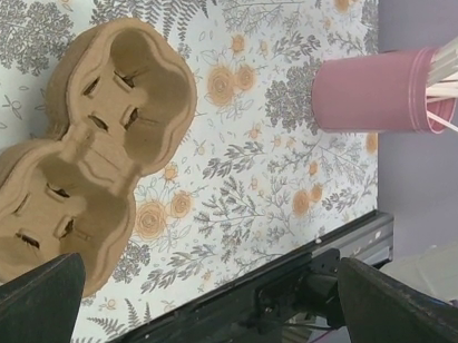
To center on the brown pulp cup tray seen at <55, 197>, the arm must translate left.
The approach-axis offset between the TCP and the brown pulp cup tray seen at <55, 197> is 5.6 in.
